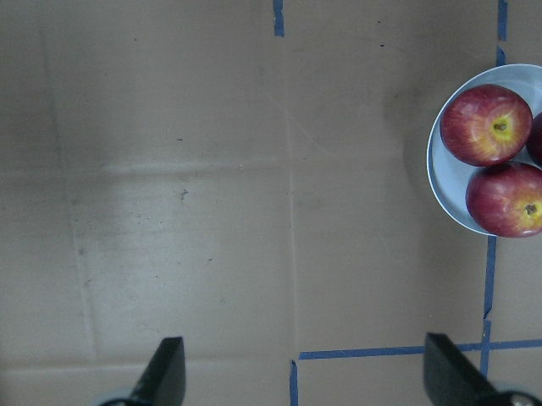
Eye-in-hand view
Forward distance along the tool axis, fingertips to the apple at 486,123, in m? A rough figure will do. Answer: 0.22 m
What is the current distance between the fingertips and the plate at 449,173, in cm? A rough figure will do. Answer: 34 cm
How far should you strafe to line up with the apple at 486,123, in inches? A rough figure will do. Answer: 7 in right
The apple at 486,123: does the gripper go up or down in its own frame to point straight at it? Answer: up
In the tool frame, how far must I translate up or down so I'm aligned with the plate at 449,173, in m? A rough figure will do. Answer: 0.06 m up
